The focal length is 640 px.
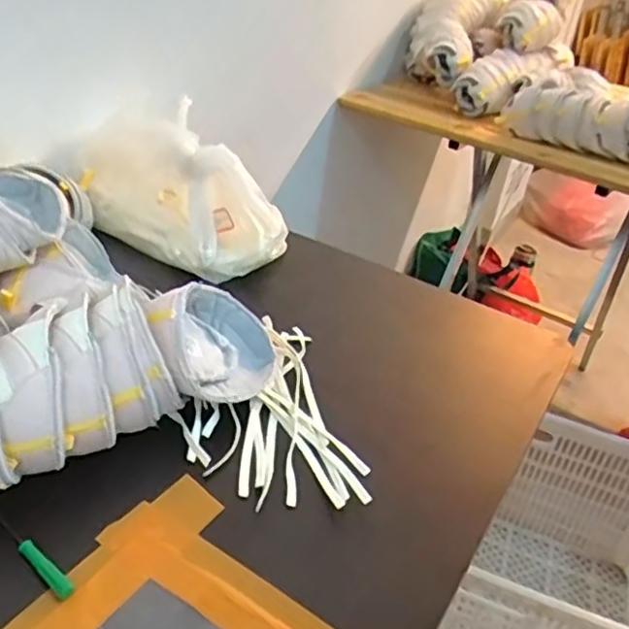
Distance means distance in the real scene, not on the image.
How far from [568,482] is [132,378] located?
3.680 ft

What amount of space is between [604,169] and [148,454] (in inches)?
37.56

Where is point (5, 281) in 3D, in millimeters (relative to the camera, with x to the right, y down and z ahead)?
(-251, -26, 522)

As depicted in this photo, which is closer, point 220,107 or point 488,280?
point 220,107

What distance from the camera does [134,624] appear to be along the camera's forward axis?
375 millimetres

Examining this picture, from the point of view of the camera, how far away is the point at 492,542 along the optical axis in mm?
1369

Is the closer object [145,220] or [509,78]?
[145,220]

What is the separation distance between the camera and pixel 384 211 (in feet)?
5.05

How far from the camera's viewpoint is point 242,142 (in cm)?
124.1

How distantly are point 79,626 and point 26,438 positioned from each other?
117 millimetres

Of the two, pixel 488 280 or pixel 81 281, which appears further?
pixel 488 280

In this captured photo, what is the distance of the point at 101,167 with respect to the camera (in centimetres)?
78.8

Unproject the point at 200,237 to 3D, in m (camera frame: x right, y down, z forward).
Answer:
(-0.124, -0.084, 0.700)

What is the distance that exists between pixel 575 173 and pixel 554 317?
828mm

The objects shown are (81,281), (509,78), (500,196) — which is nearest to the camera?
(81,281)

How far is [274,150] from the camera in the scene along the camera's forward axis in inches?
49.12

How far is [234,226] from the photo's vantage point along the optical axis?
2.354 feet

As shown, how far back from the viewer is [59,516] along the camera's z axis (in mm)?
618

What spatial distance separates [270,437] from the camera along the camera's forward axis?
50.6 centimetres

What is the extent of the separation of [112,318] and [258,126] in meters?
0.84

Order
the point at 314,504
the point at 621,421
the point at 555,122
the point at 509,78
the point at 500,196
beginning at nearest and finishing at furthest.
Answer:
1. the point at 314,504
2. the point at 555,122
3. the point at 509,78
4. the point at 621,421
5. the point at 500,196

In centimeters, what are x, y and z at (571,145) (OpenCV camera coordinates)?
(47.2, -31.1, 118.4)

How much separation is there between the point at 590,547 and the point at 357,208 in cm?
90.2
